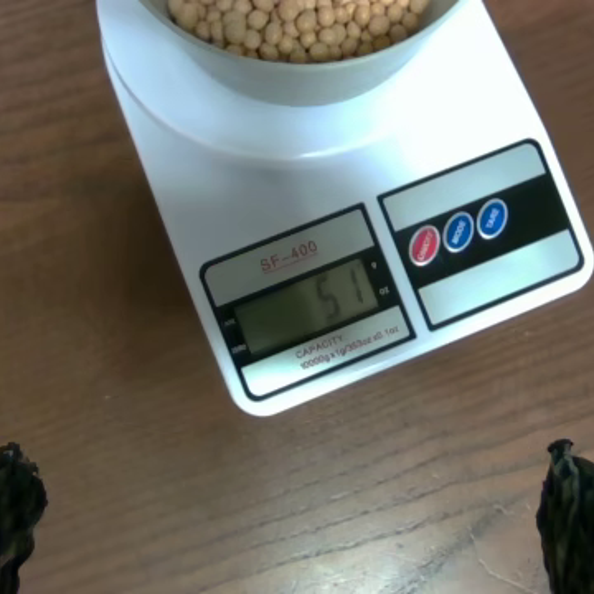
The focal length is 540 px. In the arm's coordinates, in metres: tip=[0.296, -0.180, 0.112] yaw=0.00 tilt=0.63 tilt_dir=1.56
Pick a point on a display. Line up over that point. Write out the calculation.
Display: at (329, 297)
Where the gripper would land: (288, 436)
Offset right in the image ≈ 0.015 m
Offset up in the image ≈ 0.053 m
Image right, in the arm's axes = (cos(yaw), sin(yaw)) = (cos(0.00), sin(0.00)) = (1.000, 0.000)
Image up, in the arm's axes = (-sin(yaw), cos(yaw)) = (0.000, 1.000)
Move = offset right · image right + offset up · image up = 0.015 · (1.000, 0.000) + 0.053 · (0.000, 1.000) = (0.015, 0.053) m
Goal = tip + move = (0.296, -0.180) + (0.015, 0.053) = (0.311, -0.127) m
Distance to move = √(0.015² + 0.053²) = 0.055 m
Lined up before moving (within 0.02 m)? 0.055 ≥ 0.02, so no
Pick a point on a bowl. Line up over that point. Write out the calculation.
Bowl: at (281, 83)
Where the gripper would land: (288, 436)
Offset right in the image ≈ -0.004 m
Offset up in the image ≈ 0.114 m
Image right, in the arm's axes = (cos(yaw), sin(yaw)) = (cos(0.00), sin(0.00)) = (1.000, 0.000)
Image up, in the arm's axes = (-sin(yaw), cos(yaw)) = (0.000, 1.000)
Move = offset right · image right + offset up · image up = -0.004 · (1.000, 0.000) + 0.114 · (0.000, 1.000) = (-0.004, 0.114) m
Goal = tip + move = (0.296, -0.180) + (-0.004, 0.114) = (0.292, -0.066) m
Distance to move = √((-0.004)² + 0.114²) = 0.114 m
Lined up before moving (within 0.02 m)? 0.114 ≥ 0.02, so no
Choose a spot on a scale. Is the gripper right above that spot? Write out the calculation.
Scale: at (373, 221)
Where the gripper would land: (288, 436)
Offset right in the image ≈ 0.032 m
Offset up in the image ≈ 0.082 m
Image right, in the arm's axes = (cos(yaw), sin(yaw)) = (cos(0.00), sin(0.00)) = (1.000, 0.000)
Image up, in the arm's axes = (-sin(yaw), cos(yaw)) = (0.000, 1.000)
Move = offset right · image right + offset up · image up = 0.032 · (1.000, 0.000) + 0.082 · (0.000, 1.000) = (0.032, 0.082) m
Goal = tip + move = (0.296, -0.180) + (0.032, 0.082) = (0.328, -0.098) m
Distance to move = √(0.032² + 0.082²) = 0.088 m
Lined up (within 0.02 m)? 0.088 ≥ 0.02, so no
